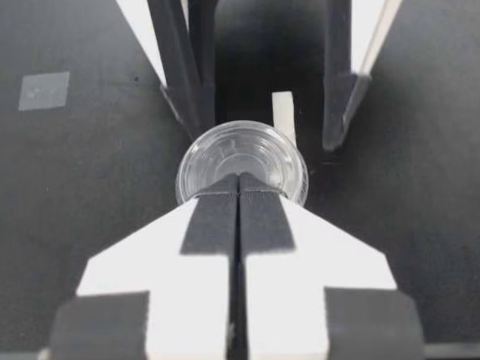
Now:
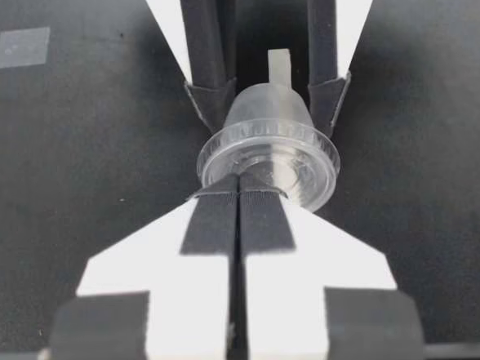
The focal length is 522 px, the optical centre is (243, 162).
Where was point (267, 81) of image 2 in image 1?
[271, 124]
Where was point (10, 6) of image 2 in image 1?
[32, 52]
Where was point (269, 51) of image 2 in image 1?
[273, 94]
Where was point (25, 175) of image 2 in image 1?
[46, 210]
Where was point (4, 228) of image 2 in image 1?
[26, 261]
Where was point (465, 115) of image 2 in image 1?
[457, 153]
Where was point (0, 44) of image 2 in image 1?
[23, 87]
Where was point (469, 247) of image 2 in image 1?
[462, 279]
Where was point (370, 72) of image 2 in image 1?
[367, 113]
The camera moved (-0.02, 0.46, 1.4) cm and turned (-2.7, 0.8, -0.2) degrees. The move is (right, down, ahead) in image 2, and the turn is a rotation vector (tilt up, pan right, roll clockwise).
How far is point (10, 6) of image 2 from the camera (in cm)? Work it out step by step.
In image 1: (32, 52)
Lens distortion: small
Corrected for the turn = (32, 52) rotated by (2.7, -0.8, 0.2) degrees = (21, 25)
Disparity in y = 25 - 6 = 19 px
Pixels from centre = 25 - 162 = -137 px
Depth = (focal length * move down - pixels from centre * move ahead) / disparity = (522 * 0.46 - (-137) * 1.4) / 19 = (240.12 - (-191.8)) / 19 = 431.92 / 19 = 22.7 cm
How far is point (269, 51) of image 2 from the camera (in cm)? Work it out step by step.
In image 1: (273, 94)
Lens distortion: small
Corrected for the turn = (273, 94) rotated by (2.7, -0.8, 0.2) degrees = (266, 69)
Disparity in y = 69 - 51 = 18 px
Pixels from centre = 69 - 162 = -93 px
Depth = (focal length * move down - pixels from centre * move ahead) / disparity = (522 * 0.46 - (-93) * 1.4) / 18 = (240.12 - (-130.2)) / 18 = 370.32 / 18 = 20.6 cm
